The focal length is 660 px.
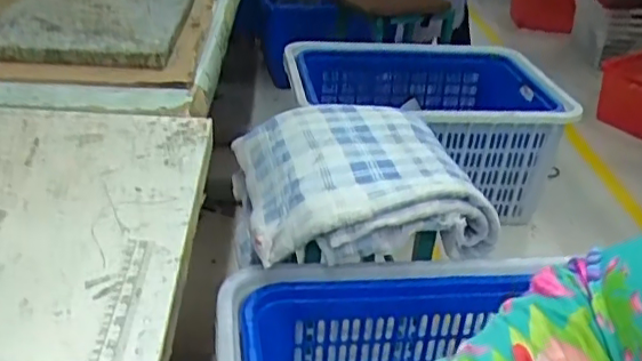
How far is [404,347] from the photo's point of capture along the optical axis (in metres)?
1.214

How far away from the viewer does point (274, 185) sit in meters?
1.209

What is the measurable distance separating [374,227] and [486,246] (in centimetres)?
27.6

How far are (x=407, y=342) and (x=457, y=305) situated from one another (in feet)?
0.390

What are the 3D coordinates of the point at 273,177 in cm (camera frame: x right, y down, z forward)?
(-8.9, -0.5, 123.6)

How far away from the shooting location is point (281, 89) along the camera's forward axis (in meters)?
2.801

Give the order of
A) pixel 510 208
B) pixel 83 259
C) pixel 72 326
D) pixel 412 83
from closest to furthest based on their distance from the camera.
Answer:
pixel 72 326, pixel 83 259, pixel 510 208, pixel 412 83

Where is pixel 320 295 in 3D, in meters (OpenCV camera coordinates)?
(-0.001, 0.199, 1.140)

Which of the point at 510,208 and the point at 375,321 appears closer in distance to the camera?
the point at 375,321

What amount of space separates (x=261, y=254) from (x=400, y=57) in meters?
1.424

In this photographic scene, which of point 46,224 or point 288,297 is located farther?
point 288,297

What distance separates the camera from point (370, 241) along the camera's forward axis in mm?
1109

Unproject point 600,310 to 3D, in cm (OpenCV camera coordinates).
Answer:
(13.3, 6.2, 31.3)

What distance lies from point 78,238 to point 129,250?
1.98 inches

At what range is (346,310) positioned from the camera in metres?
1.162

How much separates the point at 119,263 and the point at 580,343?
409 mm

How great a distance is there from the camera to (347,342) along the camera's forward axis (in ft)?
3.939

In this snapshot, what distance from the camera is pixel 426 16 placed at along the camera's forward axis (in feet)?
7.921

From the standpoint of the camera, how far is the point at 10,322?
50.8 cm

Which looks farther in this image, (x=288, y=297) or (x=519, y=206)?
(x=519, y=206)

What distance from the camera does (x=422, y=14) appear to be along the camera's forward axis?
240.2cm

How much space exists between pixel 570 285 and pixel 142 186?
0.479 meters

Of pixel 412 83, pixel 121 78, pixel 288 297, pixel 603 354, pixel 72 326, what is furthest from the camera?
pixel 412 83
